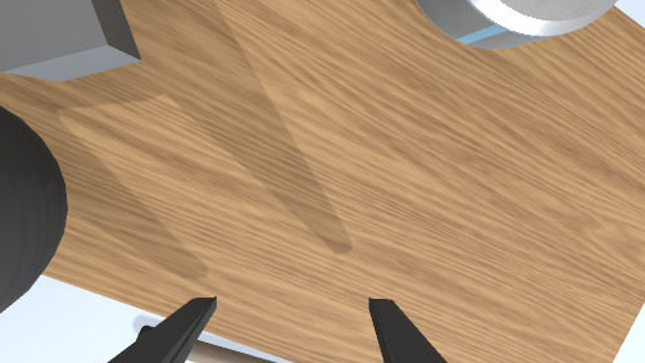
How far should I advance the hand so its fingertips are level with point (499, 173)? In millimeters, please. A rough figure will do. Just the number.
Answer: 31
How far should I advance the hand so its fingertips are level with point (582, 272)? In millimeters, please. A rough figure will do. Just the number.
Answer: 44
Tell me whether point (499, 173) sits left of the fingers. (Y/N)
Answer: N
